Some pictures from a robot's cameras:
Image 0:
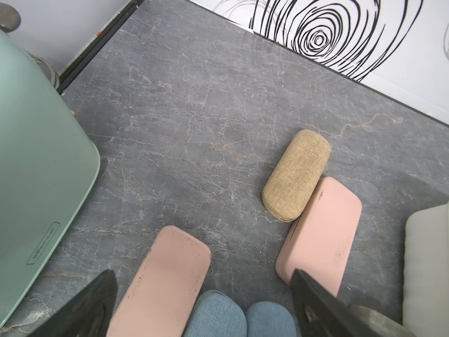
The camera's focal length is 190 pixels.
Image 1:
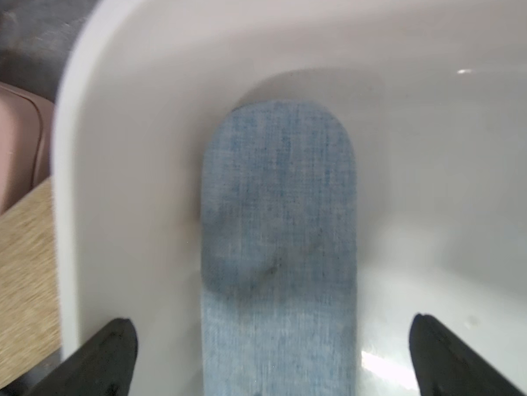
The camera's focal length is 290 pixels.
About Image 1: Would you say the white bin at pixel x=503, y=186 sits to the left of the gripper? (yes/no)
No
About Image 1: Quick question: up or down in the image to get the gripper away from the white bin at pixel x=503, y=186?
down
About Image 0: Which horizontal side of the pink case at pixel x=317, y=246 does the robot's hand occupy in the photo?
left
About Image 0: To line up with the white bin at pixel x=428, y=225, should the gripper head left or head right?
right
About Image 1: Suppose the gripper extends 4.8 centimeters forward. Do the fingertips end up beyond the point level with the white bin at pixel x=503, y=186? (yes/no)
Yes
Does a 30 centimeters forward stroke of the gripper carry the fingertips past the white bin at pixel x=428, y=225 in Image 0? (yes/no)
Yes
